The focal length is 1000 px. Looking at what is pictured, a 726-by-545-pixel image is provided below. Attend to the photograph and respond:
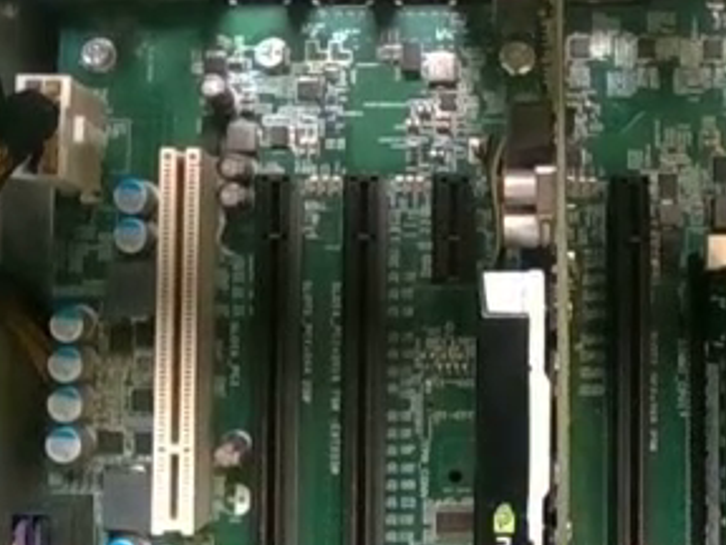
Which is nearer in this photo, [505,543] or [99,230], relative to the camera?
[505,543]

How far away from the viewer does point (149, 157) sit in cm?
24.2

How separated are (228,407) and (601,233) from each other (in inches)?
3.80

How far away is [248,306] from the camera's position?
238mm

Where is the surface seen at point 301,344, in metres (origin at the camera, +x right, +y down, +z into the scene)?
(-0.014, 0.017, 0.236)

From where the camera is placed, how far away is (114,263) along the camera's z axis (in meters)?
0.237

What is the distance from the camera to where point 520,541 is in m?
0.164

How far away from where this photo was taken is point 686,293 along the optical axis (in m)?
0.227

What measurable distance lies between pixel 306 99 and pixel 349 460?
3.37 inches

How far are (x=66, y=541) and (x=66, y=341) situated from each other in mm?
44

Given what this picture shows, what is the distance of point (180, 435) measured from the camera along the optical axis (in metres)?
0.225

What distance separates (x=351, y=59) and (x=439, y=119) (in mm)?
26

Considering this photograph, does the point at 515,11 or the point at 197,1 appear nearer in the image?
the point at 515,11

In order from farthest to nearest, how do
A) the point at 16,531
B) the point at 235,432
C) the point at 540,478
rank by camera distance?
the point at 235,432, the point at 16,531, the point at 540,478

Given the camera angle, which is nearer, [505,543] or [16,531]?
[505,543]

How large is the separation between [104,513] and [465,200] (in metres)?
0.110

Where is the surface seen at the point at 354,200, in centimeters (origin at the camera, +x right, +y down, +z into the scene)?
(-0.2, -1.7, 23.3)

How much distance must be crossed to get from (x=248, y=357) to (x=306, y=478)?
0.103ft

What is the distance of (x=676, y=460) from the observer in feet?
0.740

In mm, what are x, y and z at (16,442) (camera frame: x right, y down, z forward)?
(-79, 39, 238)

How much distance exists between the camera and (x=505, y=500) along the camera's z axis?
164mm

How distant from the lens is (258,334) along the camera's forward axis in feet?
0.775

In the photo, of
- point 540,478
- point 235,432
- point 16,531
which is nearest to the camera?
point 540,478
